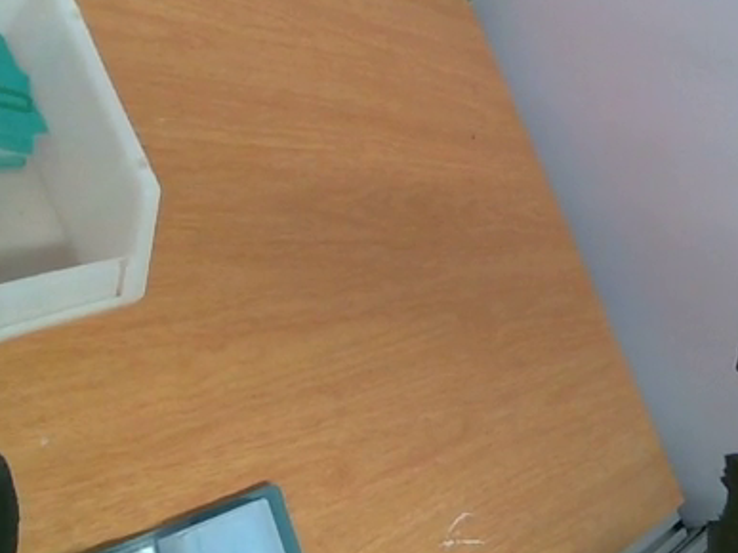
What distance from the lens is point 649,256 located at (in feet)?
2.785

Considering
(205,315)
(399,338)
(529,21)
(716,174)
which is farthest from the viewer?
(529,21)

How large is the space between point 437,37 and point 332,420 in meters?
0.507

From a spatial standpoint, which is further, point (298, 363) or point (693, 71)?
point (693, 71)

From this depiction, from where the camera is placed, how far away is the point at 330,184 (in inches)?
23.38

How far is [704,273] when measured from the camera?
31.99 inches

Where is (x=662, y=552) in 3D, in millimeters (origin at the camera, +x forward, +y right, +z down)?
(732, 281, 263)

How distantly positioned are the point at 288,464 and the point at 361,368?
10.1 centimetres

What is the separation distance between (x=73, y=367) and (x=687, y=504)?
0.701 m

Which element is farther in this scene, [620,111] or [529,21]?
[529,21]

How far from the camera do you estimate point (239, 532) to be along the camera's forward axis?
0.405 m

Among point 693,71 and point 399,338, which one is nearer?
point 399,338

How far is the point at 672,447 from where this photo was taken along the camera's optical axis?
844 mm

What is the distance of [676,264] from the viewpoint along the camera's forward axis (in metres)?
0.831

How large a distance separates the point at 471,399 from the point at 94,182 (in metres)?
0.352

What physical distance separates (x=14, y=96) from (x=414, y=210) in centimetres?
36.0

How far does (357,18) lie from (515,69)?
303 millimetres

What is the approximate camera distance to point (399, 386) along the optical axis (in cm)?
55.7

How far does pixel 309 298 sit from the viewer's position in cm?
52.7

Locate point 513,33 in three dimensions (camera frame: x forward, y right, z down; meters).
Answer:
(0.953, 0.188, -0.316)

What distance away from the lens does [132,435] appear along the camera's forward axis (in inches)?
15.54

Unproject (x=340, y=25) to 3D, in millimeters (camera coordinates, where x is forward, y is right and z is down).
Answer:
(698, -27, -239)

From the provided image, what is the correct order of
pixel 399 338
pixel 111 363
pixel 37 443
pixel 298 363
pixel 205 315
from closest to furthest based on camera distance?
pixel 37 443
pixel 111 363
pixel 205 315
pixel 298 363
pixel 399 338
